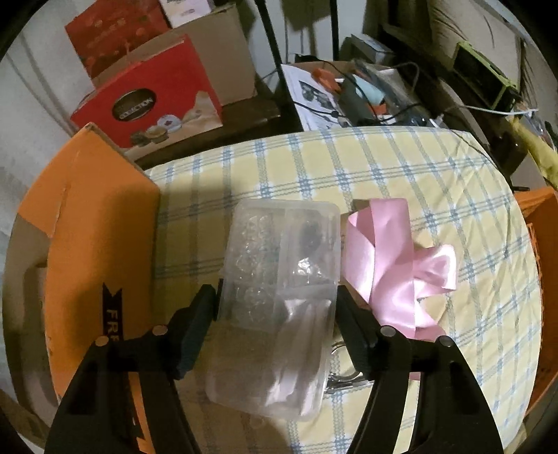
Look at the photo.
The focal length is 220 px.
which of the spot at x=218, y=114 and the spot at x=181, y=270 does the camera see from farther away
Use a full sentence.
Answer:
Between the spot at x=181, y=270 and the spot at x=218, y=114, the one that lies farther from the camera is the spot at x=218, y=114.
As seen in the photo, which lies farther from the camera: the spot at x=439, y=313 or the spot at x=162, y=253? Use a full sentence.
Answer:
Of the spot at x=439, y=313 and the spot at x=162, y=253, the one with the larger depth is the spot at x=162, y=253.
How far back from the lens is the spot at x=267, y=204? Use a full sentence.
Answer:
The z-distance from the camera to the spot at x=267, y=204 is 5 inches.
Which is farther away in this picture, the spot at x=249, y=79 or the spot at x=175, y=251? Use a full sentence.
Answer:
Of the spot at x=249, y=79 and the spot at x=175, y=251, the more distant from the viewpoint is the spot at x=249, y=79.
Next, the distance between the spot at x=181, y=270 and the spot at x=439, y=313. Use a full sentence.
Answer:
Between the spot at x=181, y=270 and the spot at x=439, y=313, the distance is 7 inches.
